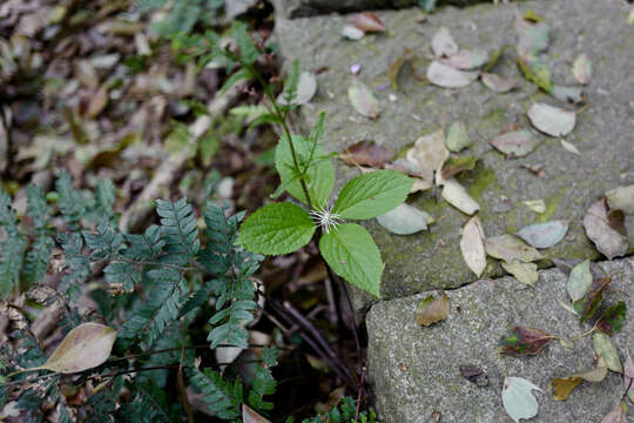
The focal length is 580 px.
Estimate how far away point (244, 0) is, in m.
0.857
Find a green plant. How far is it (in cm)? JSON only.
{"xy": [308, 180], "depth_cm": 47.5}
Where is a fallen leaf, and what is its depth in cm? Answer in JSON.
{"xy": [81, 349], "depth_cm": 48.5}
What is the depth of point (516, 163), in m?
0.607
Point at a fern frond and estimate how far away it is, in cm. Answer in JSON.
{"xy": [40, 236], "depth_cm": 60.6}
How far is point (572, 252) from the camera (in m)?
0.553
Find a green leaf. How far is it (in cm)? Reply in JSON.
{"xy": [372, 194], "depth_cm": 49.4}
